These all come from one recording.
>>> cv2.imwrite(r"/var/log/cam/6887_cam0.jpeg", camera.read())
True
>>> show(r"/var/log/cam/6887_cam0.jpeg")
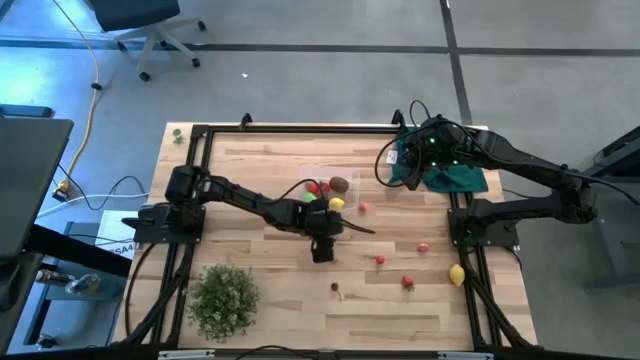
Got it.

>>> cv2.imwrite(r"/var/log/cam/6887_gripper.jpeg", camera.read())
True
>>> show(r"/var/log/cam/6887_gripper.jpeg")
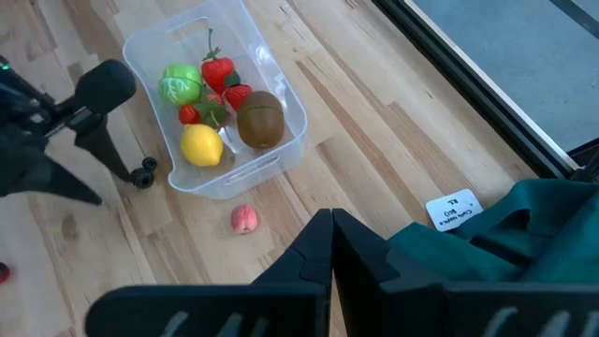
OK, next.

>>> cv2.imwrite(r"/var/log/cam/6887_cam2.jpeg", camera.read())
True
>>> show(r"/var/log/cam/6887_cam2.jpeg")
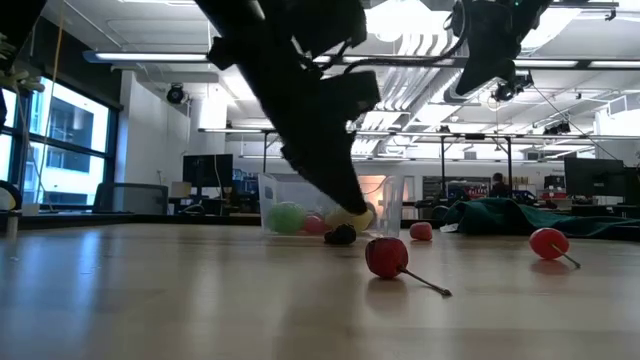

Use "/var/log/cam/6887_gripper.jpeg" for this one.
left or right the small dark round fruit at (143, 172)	Left
